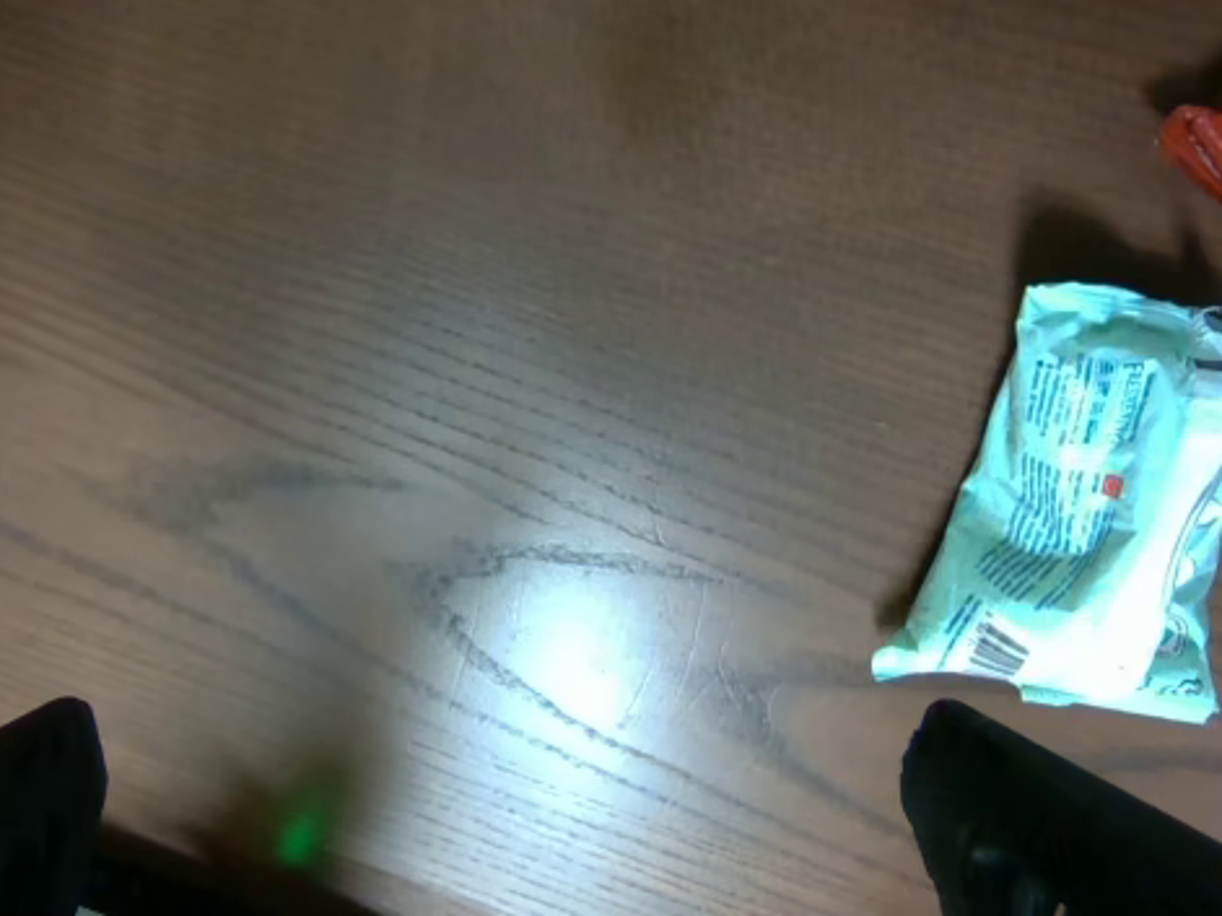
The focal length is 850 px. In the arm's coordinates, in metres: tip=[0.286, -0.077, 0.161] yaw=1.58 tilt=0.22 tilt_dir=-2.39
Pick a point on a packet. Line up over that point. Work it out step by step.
Packet: at (1145, 406)
Where the gripper would land: (579, 398)
Gap right in the image: about 0.134 m
Gap up in the image: about 0.015 m
Image right, in the arm's axes = (cos(yaw), sin(yaw)) = (cos(1.58), sin(1.58)) = (-0.009, 1.000)
Image up, in the arm's axes = (-sin(yaw), cos(yaw)) = (-1.000, -0.009)
Move = gap right * image right + gap up * image up = 0.134 * (-0.009, 1.000) + 0.015 * (-1.000, -0.009) = (-0.016, 0.134) m
New position = tip + move = (0.286, -0.077) + (-0.016, 0.134) = (0.270, 0.057) m
Length of the move = sqrt((-0.016)^2 + 0.134^2) = 0.135 m
Lined up before moving (within 0.02 m)? 0.135 >= 0.02, so no
